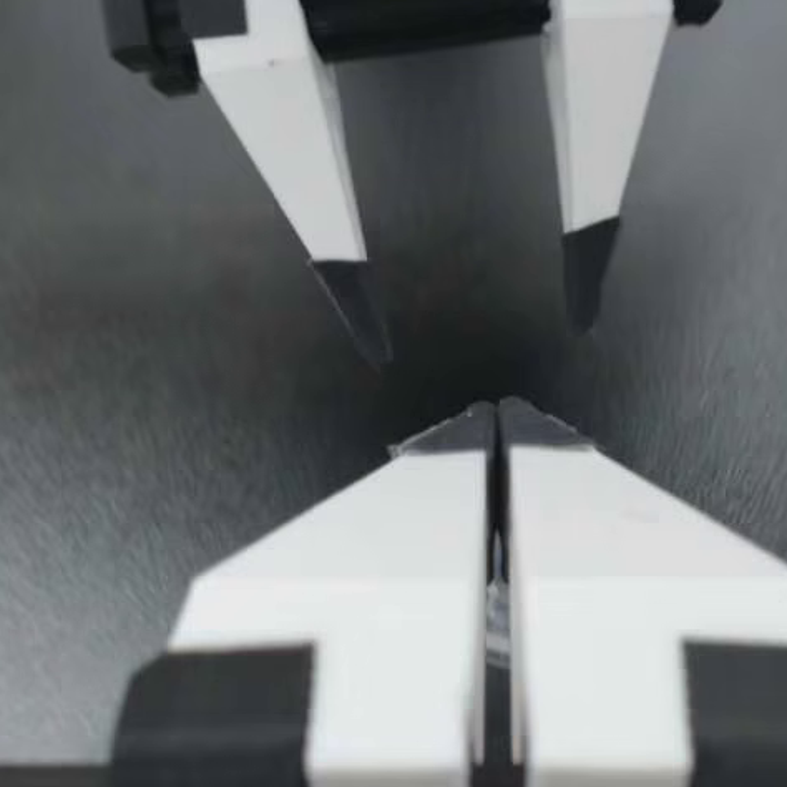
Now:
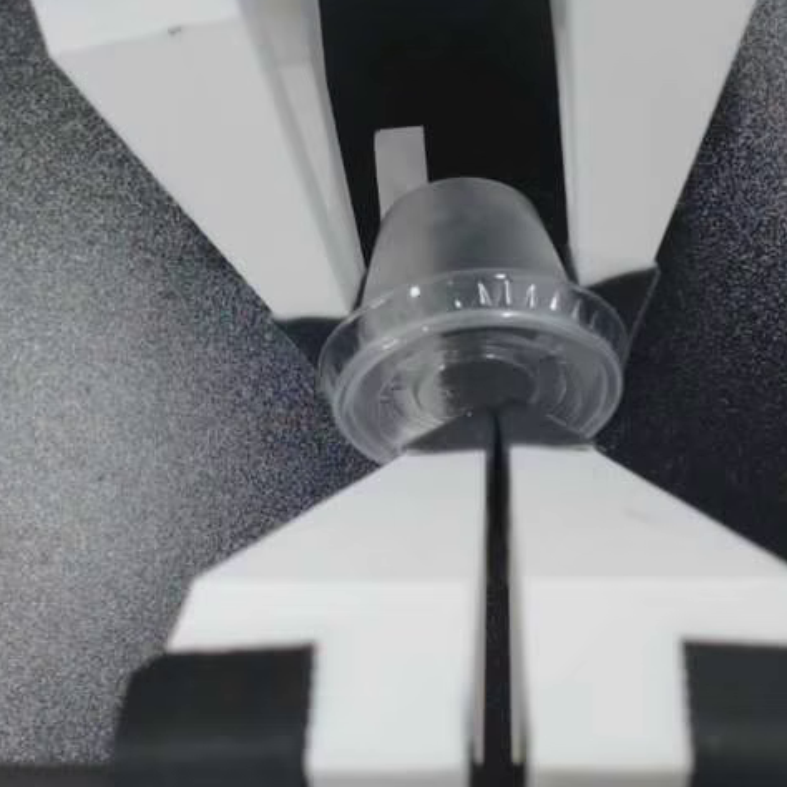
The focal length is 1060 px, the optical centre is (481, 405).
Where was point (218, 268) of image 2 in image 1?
hidden
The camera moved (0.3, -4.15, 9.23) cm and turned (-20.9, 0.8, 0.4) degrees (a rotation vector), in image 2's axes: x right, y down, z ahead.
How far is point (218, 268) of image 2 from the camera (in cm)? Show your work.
In image 1: hidden, so can't triangulate
Depth ~ 18.5 cm
